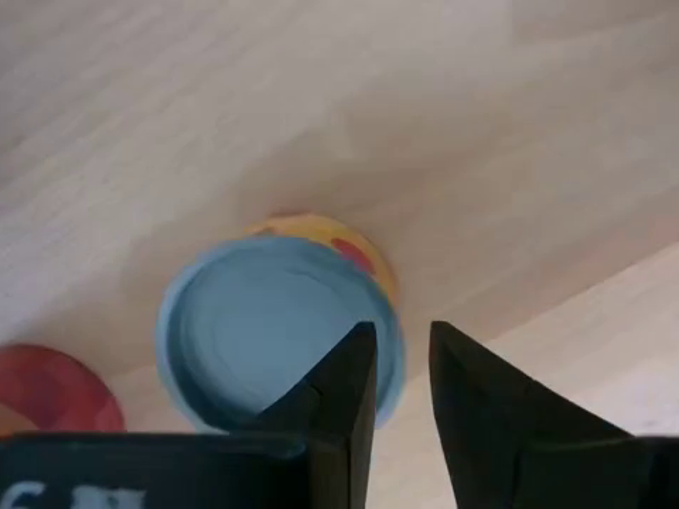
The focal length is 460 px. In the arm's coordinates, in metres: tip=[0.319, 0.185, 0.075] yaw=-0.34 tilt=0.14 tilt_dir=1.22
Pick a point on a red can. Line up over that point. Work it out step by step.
Red can: pixel (30, 403)
Going straight down, the gripper lands at: (390, 298)
Gap right in the image ≈ -0.107 m
Gap up in the image ≈ -0.027 m
Image right, in the arm's axes = (cos(yaw), sin(yaw)) = (cos(-0.34), sin(-0.34)) = (0.943, -0.333)
Image up, in the arm's axes = (-sin(yaw), cos(yaw)) = (0.333, 0.943)
Move = gap right × image right + gap up × image up = -0.107 × (0.943, -0.333) + (-0.027) × (0.333, 0.943) = (-0.110, 0.010) m
Goal = tip + move = (0.319, 0.185) + (-0.110, 0.010) = (0.209, 0.195) m
Length of the move = √((-0.110)² + 0.010²) = 0.110 m
Lined up before the move (within 0.02 m)? 0.110 ≥ 0.02, so no
